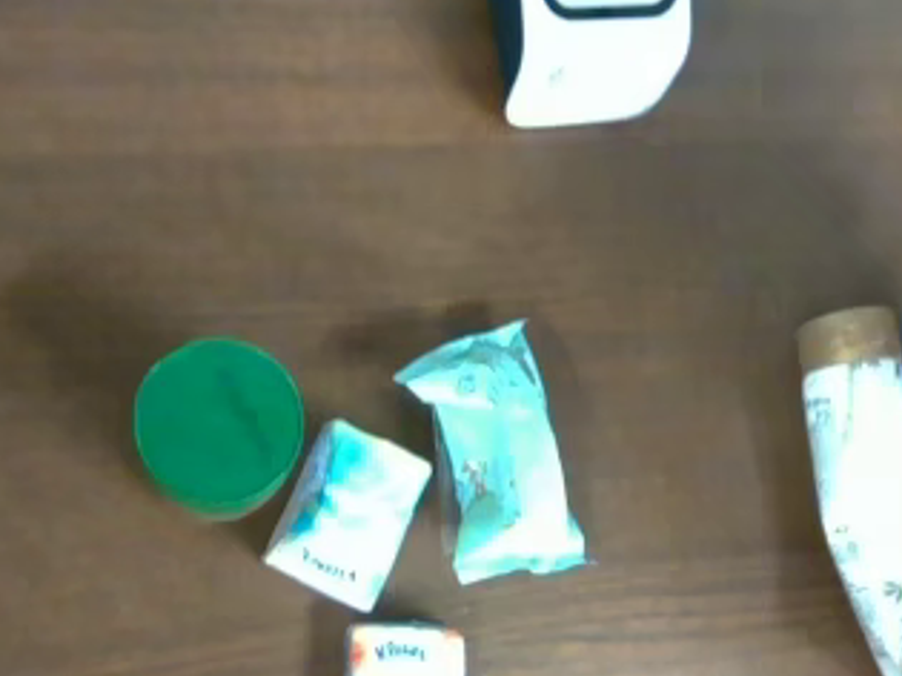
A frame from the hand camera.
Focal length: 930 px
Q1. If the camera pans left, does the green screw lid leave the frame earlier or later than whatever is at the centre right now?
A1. later

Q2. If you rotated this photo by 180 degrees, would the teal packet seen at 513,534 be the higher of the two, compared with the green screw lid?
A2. yes

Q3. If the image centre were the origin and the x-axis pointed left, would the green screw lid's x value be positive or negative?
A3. positive

